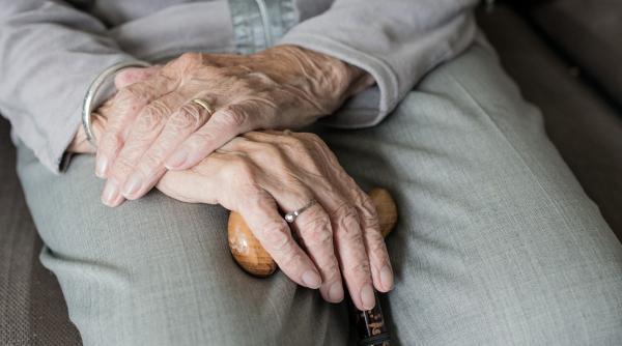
<question>What's the distance to the silver bracelet from the camera position?</question>
<answer>Approximately 24.4 in.</answer>
<question>What's the distance to the point at (354, 54) from the camera position?</question>
<answer>Approximately 26.1 in.</answer>
<question>What's the distance to the wooden cane handle from the camera position?</question>
<answer>Approximately 22.3 in.</answer>
<question>What's the distance to the point at (590, 183) from the camera position?</question>
<answer>Approximately 28.9 in.</answer>
<question>What's the distance to the point at (206, 70) from the camera position?</question>
<answer>Approximately 24.5 in.</answer>
<question>What's the distance to the point at (29, 15) from the camera position?</question>
<answer>Approximately 25.7 in.</answer>
<question>how far apart the silver bracelet at (94, 92) and the wooden cane handle at (264, 261)</question>
<answer>Approximately 7.0 in.</answer>
<question>Estimate the true distance between the point at (206, 70) and the point at (354, 54).</question>
<answer>Approximately 4.6 in.</answer>
